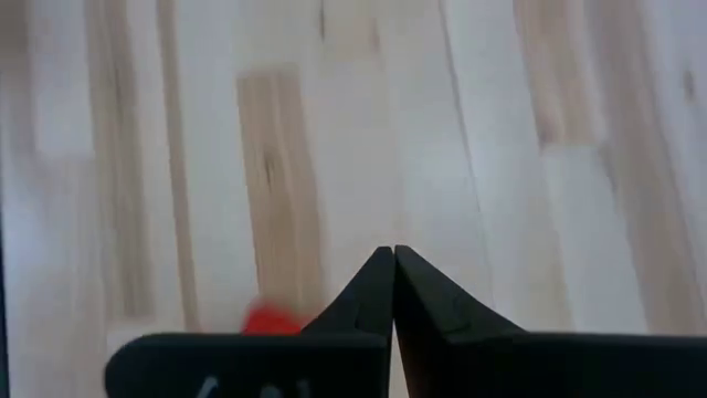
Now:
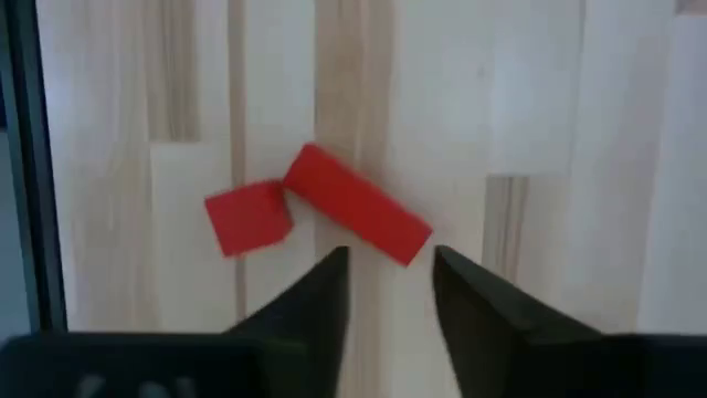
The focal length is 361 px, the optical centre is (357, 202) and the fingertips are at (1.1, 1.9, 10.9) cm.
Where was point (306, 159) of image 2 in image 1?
[257, 321]
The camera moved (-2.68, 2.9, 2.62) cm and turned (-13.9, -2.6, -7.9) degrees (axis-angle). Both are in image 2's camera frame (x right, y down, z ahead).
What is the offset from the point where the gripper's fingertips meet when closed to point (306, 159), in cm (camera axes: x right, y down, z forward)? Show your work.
In image 1: (257, 321)
Lens distortion: small
With the camera's turn undone = (257, 321) rotated by (13.9, 2.6, 7.9) degrees = (270, 216)
Shift in y = 216 - 159 = 57 px
Pixels from centre = 216 - 202 = 14 px
Depth = (focal length × move down - pixels from centre × move ahead) / shift = (361 × 2.9 - 14 × 2.62) / 57 = (1046.9 - 36.68) / 57 = 1010.22 / 57 = 17.7 cm
Right of the camera = (x - centre x) × depth / focal length = (306 - 357) × 17.7 / 361 = -2.5 cm
Down from the camera = (y - centre y) × depth / focal length = (159 - 202) × 17.7 / 361 = -2.1 cm
From the fingertips = (right, down, depth) - fingertips = (-2.5, -2.1, 17.7) - (1.1, 1.9, 10.9) = (-3.6, -4.0, 6.8) cm
Between the fingers? no
